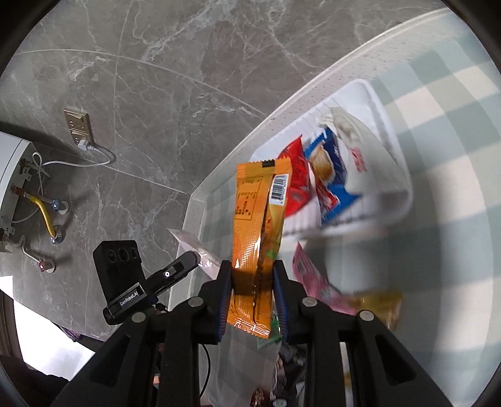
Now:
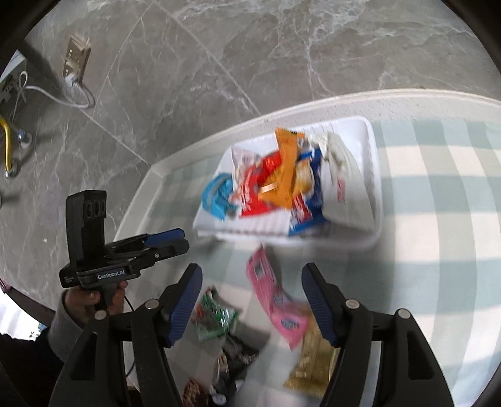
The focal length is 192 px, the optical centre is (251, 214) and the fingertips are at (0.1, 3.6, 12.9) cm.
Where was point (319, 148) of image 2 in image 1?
[328, 127]
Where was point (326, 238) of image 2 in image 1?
[359, 217]
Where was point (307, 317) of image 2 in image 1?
[354, 308]
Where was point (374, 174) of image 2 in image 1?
[388, 133]
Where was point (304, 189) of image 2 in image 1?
[323, 175]
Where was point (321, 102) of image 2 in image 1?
[314, 80]
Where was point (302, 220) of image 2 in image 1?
[330, 207]
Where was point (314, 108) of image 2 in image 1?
[310, 89]
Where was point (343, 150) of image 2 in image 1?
[348, 118]
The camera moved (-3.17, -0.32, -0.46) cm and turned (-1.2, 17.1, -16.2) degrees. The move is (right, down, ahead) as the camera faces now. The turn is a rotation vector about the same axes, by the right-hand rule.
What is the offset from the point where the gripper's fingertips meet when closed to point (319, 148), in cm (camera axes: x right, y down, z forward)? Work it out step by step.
Match in image 1: (328, 127)
Lens distortion: too large to triangulate
Depth by eye: about 24.9 cm
Right of the camera: about 9.7 cm
Down from the camera: about -9.4 cm
From the fingertips = (right, down, depth) - fingertips = (9.7, -9.4, 24.9) - (0.1, 3.6, 12.9) = (9.6, -13.0, 12.0) cm
Between the fingers? no
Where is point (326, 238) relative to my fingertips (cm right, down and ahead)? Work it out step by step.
Match in image 1: (359, 217)
Lens distortion: too large to triangulate
Depth by eye: about 18.0 cm
Right of the camera: about 7.5 cm
Down from the camera: about 2.3 cm
From the fingertips = (right, down, depth) - fingertips = (7.5, 2.3, 18.0) - (0.1, 3.6, 12.9) = (7.4, -1.3, 5.1) cm
Between the fingers? no
